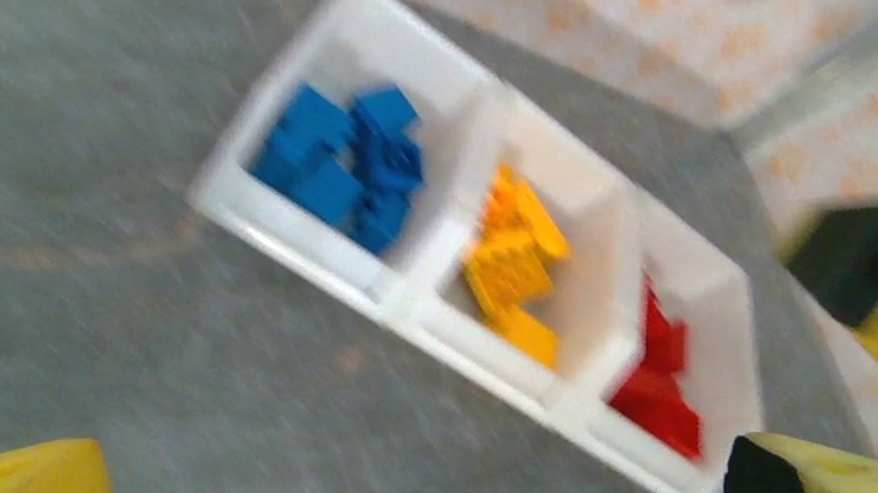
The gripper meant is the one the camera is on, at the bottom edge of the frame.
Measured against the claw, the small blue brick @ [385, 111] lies left.
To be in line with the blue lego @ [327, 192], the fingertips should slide two inches to the left.
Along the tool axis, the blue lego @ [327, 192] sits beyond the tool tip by ten inches.
